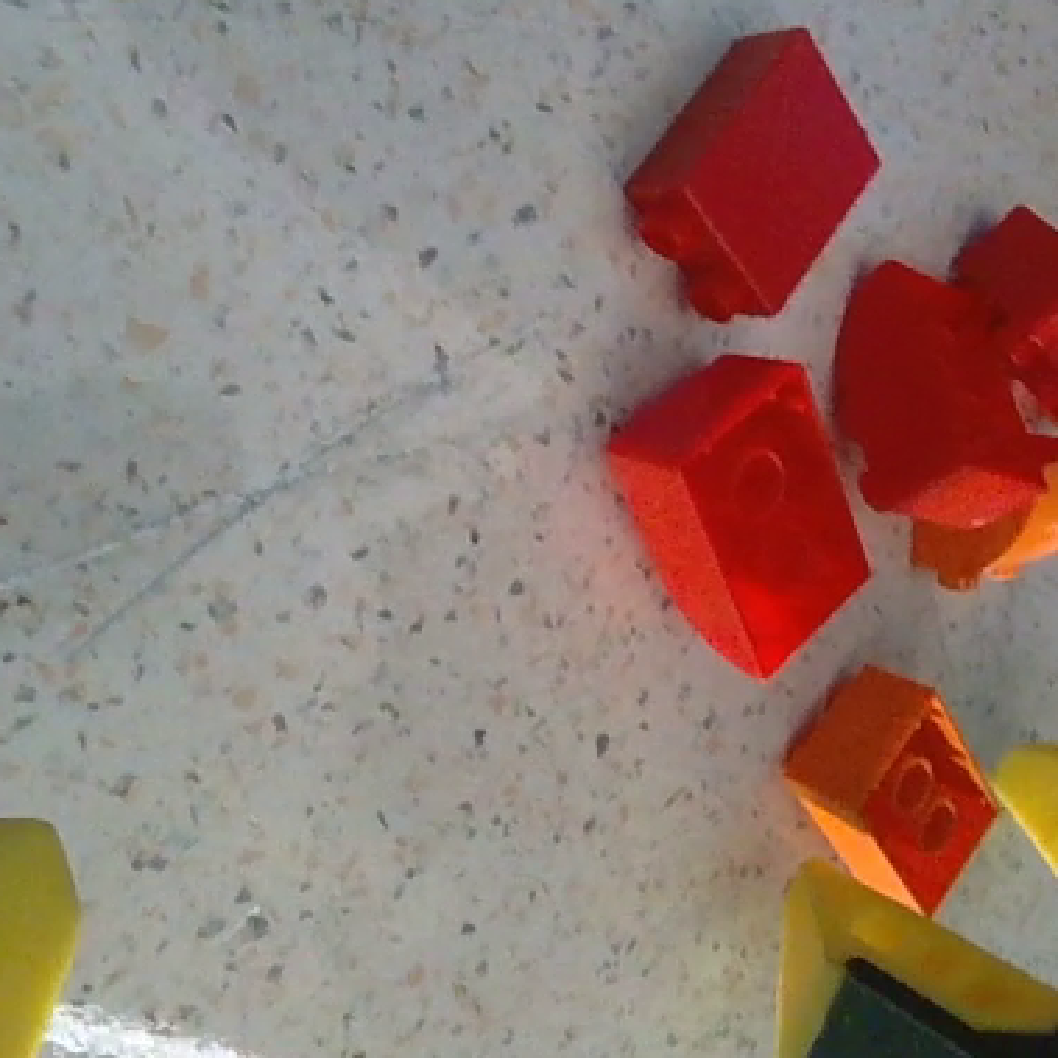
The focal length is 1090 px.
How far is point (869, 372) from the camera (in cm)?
21.5
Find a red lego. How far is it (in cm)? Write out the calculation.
Position in the image: (766, 160)
Edge pixels: (685, 269), (832, 76)
Size in the image = sqrt((832 - 685)^2 + (269 - 76)^2) = 243 px
Real size: about 4.1 cm
Depth = focal length * real size / size in the image = 1090 * 4.1 / 243 = 18.4 cm
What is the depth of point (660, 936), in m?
0.222
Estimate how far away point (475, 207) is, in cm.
16.7
